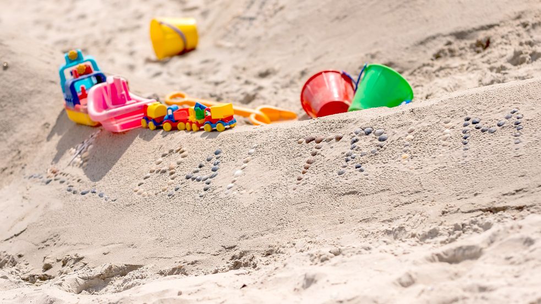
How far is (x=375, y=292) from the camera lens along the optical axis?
227 cm

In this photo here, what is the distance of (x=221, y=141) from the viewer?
3.83m

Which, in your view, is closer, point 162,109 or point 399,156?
point 399,156

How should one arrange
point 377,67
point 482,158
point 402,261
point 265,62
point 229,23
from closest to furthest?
point 402,261
point 482,158
point 377,67
point 265,62
point 229,23

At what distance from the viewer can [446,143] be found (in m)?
3.07

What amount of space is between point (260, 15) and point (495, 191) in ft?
14.9

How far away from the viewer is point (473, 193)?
2746 mm

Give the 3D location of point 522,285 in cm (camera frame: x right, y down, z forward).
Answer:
(85, 45, 211)

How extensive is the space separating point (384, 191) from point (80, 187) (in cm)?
212

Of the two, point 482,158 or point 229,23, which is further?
point 229,23

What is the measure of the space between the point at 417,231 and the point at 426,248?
0.15 m

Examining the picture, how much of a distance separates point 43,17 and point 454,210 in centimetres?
791

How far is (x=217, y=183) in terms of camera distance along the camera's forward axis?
3.53 metres

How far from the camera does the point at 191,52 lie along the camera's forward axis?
6.94 meters

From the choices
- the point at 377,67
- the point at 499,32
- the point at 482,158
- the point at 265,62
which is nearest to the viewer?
the point at 482,158

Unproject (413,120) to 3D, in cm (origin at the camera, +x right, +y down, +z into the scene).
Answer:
(75, -17, 330)

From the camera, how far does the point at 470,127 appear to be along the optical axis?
3.10m

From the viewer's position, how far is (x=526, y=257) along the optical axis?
7.37ft

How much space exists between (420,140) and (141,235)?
157cm

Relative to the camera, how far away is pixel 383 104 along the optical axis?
405cm

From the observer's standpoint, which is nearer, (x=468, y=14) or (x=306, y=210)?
(x=306, y=210)

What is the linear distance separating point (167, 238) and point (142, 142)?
1052 millimetres

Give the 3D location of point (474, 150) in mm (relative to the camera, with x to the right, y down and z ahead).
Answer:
(969, -8, 2959)
